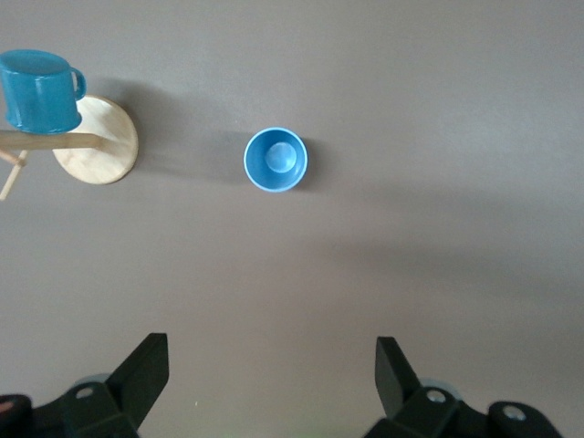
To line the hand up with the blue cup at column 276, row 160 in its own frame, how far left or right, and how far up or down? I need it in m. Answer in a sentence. To line the gripper up with the blue cup at column 276, row 160 in its own frame, it should move 0.019 metres to the left and 0.124 metres up.
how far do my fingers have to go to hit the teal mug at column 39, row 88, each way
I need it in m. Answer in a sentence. Seen from the gripper's frame, the fingertips reach the teal mug at column 39, row 88 by moving 0.258 metres to the left, 0.184 metres up and 0.221 metres forward.
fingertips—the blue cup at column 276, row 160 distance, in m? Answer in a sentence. The separation between the fingertips and the blue cup at column 276, row 160 measures 0.403 metres.
